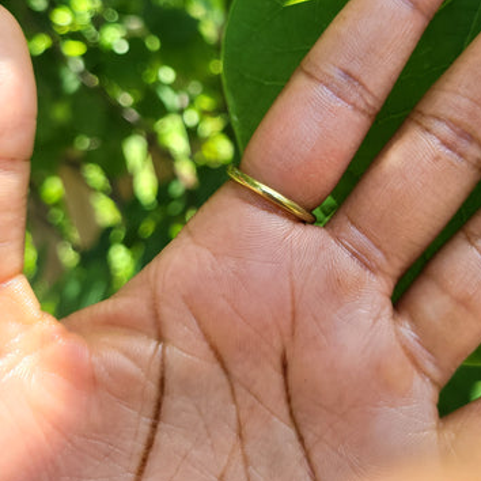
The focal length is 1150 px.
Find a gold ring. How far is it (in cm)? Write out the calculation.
Pixel: (271, 194)
Endpoints: (227, 169), (314, 222)
Span in the image = sqrt((314 - 227)^2 + (222 - 169)^2) = 102 px
Actual span ≈ 2.1 cm
Distance = focal length * actual span / span in the image = 1150 * 2.1 / 102 = 23.7 cm
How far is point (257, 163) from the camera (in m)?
0.242
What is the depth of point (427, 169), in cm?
24.2
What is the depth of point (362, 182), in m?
0.245
